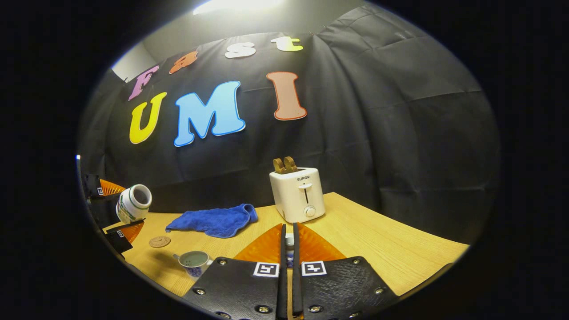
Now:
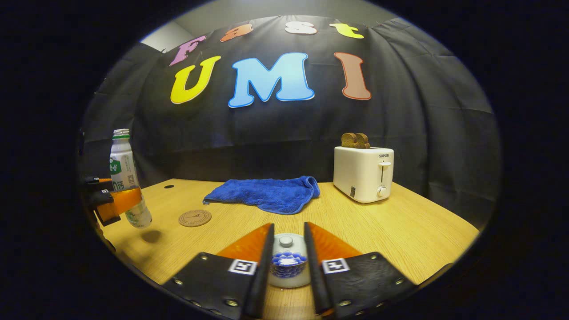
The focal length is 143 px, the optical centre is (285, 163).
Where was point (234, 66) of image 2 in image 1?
[177, 102]
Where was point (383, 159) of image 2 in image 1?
[304, 182]
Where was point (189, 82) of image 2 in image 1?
[142, 121]
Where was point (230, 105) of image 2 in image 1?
[175, 144]
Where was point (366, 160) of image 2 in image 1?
[285, 186]
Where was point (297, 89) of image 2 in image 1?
[230, 121]
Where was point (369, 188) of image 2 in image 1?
[295, 210]
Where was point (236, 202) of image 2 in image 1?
[189, 230]
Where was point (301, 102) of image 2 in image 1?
[234, 133]
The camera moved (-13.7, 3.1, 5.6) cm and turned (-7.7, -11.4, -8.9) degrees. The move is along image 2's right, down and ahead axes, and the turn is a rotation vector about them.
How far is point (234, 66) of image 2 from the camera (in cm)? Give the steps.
Same point in image 1: (177, 102)
Lens distortion: too large to triangulate
Depth by eye ~ 50.2 cm
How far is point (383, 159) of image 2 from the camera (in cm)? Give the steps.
Same point in image 1: (304, 182)
Lens distortion: too large to triangulate
Depth by eye ~ 30.9 cm
